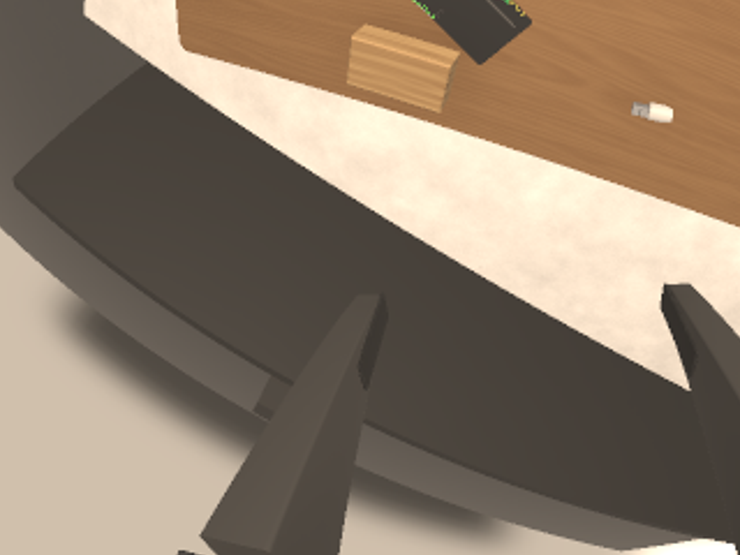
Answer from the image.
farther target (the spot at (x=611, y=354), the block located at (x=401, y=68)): the spot at (x=611, y=354)
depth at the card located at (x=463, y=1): 11.7 inches
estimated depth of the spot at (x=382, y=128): 16.2 inches
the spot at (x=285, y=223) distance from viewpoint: 26.0 inches
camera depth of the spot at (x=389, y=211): 19.2 inches
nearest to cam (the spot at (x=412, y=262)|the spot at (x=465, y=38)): the spot at (x=465, y=38)
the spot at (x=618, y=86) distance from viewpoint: 11.7 inches
